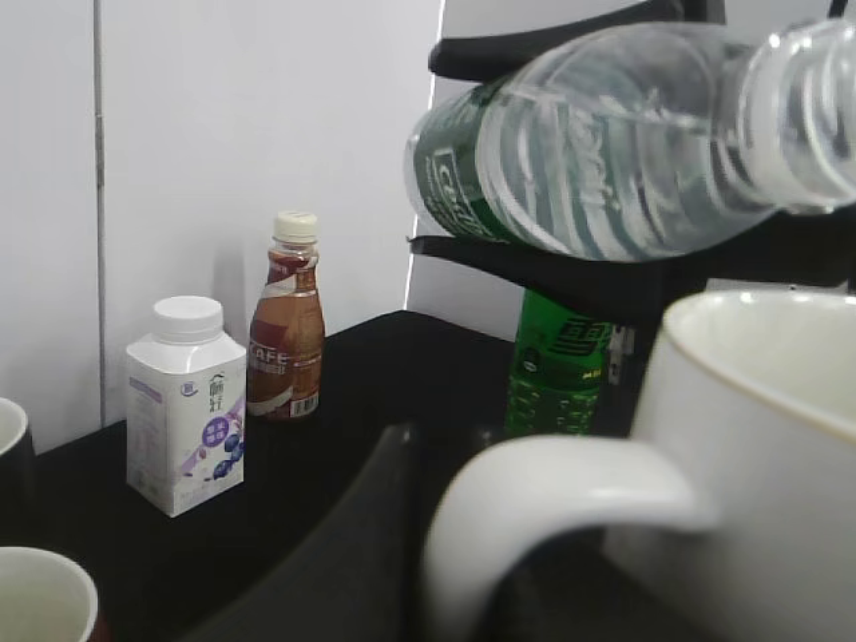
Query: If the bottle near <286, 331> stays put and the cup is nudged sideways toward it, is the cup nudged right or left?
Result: right
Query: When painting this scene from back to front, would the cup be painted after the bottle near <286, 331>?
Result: yes
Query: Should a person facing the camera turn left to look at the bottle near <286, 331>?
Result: no
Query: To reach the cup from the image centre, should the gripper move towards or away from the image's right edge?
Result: away from
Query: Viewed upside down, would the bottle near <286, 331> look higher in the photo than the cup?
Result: no
